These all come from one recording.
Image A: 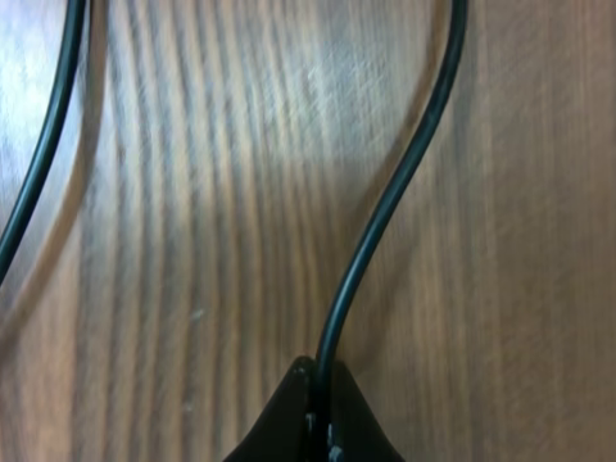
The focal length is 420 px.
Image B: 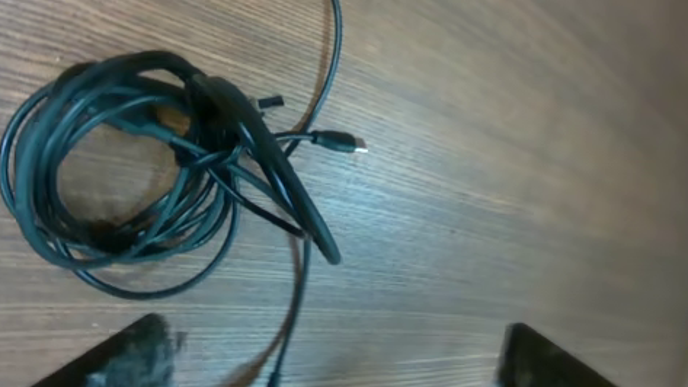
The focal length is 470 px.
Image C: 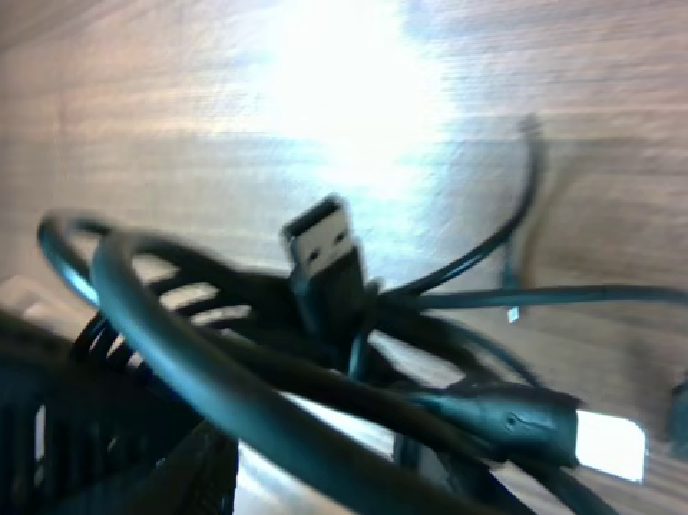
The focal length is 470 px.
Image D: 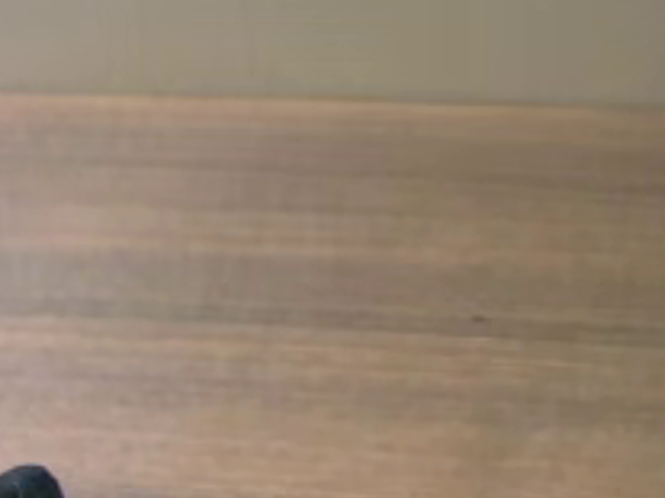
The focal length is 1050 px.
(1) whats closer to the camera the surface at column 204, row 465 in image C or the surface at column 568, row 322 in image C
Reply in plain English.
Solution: Between the surface at column 204, row 465 in image C and the surface at column 568, row 322 in image C, the one more in the foreground is the surface at column 204, row 465 in image C.
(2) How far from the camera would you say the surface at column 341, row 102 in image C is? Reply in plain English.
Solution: Relative to the camera, the surface at column 341, row 102 in image C sits at a depth of 27.8 cm.
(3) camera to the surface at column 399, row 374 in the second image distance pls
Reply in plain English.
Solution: The surface at column 399, row 374 in the second image lies at roughly 33.9 cm from the camera.
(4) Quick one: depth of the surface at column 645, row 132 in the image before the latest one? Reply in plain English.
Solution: In camera coordinates, the surface at column 645, row 132 in the image before the latest one has a depth of 19.7 cm.
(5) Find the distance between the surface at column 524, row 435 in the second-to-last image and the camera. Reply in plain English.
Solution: The camera's distance to the surface at column 524, row 435 in the second-to-last image comes out to 8.7 cm.
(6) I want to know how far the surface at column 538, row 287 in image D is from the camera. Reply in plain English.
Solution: Looking through the camera, the surface at column 538, row 287 in image D is about 45.5 cm away.
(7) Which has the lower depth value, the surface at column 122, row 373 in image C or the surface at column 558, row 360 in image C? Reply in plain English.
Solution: Of the surface at column 122, row 373 in image C and the surface at column 558, row 360 in image C, the camera is closer to the surface at column 122, row 373 in image C.
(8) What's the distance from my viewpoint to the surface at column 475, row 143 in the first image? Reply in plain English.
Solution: Seen from the camera, the surface at column 475, row 143 in the first image lies at a depth of 10.1 cm.
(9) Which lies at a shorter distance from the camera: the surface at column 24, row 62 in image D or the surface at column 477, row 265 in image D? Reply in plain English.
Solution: In the depth comparison of the surface at column 24, row 62 in image D and the surface at column 477, row 265 in image D, the closer one is the surface at column 477, row 265 in image D.
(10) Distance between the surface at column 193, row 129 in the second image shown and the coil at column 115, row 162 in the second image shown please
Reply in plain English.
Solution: In the real scene, the surface at column 193, row 129 in the second image shown and the coil at column 115, row 162 in the second image shown are separated by 3.9 cm, point to point.
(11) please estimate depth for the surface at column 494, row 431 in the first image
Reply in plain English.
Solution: Judging by eye, the surface at column 494, row 431 in the first image is 10.9 cm from the camera.
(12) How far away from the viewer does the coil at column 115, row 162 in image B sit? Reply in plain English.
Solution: The distance from the camera to the coil at column 115, row 162 in image B is 19.8 cm.
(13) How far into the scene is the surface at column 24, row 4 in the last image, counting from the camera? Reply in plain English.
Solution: The surface at column 24, row 4 in the last image has a depth from the camera of 67.8 cm.
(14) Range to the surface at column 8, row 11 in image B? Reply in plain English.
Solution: The surface at column 8, row 11 in image B is at a depth of 16.6 cm.
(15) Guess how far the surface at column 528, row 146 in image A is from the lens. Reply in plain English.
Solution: The camera's distance to the surface at column 528, row 146 in image A comes out to 10.2 cm.
